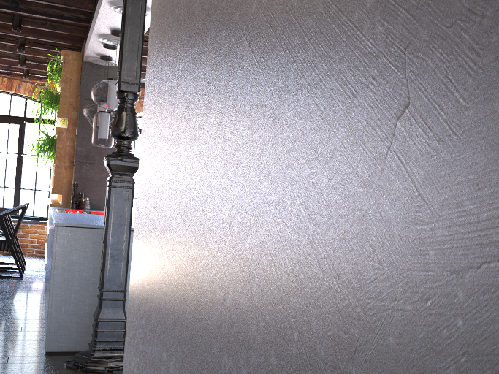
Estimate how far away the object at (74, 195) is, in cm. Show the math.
Edge pixels: (75, 182), (73, 209)
Real span ~ 28.2 cm
Span in pixels = sqrt((75 - 73)**2 + (209 - 182)**2) = 27 px
Focal length ~ 650 px
Distance from the camera = focal length * real span / span in pixels = 650 * 28.2 / 27 = 678.9 cm
